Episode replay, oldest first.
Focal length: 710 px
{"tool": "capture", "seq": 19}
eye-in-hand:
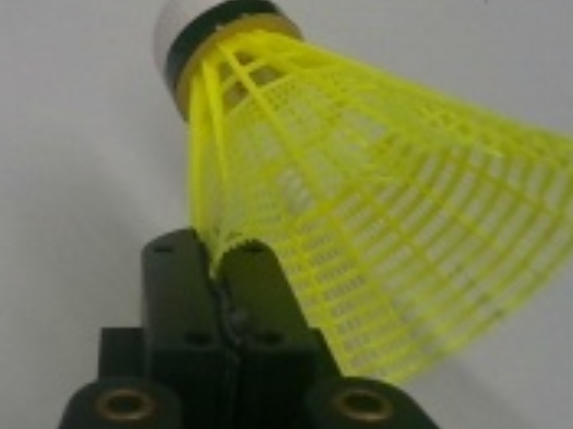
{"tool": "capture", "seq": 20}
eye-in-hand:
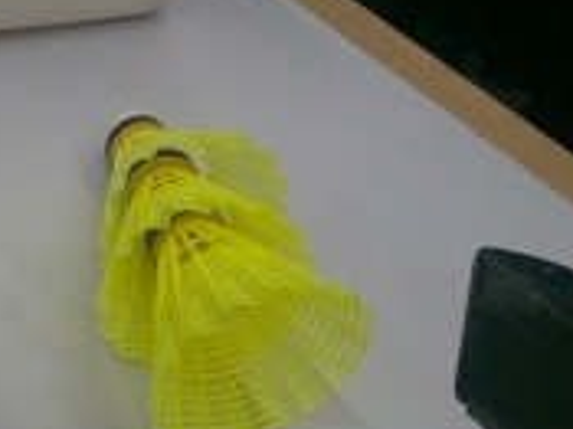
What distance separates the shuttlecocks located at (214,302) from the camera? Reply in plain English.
The camera's distance to the shuttlecocks located at (214,302) comes out to 19 centimetres.
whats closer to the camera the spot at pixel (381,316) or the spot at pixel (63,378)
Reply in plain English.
Of the spot at pixel (381,316) and the spot at pixel (63,378), the one in front from the camera's view is the spot at pixel (63,378).
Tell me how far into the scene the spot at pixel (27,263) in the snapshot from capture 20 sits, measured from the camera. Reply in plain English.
The estimated depth of the spot at pixel (27,263) in the snapshot from capture 20 from the camera is 23 centimetres.
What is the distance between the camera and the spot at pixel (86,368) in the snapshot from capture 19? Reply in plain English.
The distance from the camera to the spot at pixel (86,368) in the snapshot from capture 19 is 14 centimetres.
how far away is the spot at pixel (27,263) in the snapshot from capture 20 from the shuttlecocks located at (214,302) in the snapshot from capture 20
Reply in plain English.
The actual distance between the shuttlecocks located at (214,302) in the snapshot from capture 20 and the spot at pixel (27,263) in the snapshot from capture 20 is close to 8 centimetres.
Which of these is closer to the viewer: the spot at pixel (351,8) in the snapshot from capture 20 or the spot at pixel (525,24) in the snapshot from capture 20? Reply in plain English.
Between the spot at pixel (351,8) in the snapshot from capture 20 and the spot at pixel (525,24) in the snapshot from capture 20, the one closer to the camera is the spot at pixel (351,8) in the snapshot from capture 20.
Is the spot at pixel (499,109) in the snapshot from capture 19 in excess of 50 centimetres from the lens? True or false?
false
